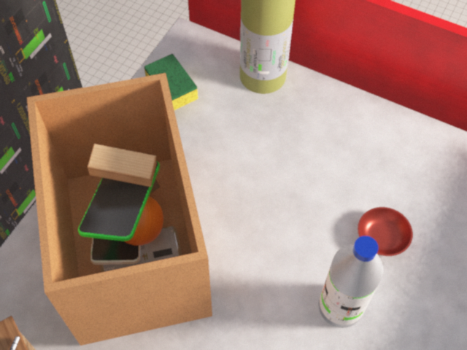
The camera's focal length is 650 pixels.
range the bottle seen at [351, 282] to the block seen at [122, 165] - 354 millimeters
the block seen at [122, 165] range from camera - 924 millimeters
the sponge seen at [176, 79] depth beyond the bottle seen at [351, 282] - 333 millimeters
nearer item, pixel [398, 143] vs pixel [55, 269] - pixel [55, 269]
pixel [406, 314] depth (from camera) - 998 millimeters
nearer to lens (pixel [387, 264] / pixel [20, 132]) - pixel [387, 264]
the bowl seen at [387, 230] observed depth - 1067 millimeters
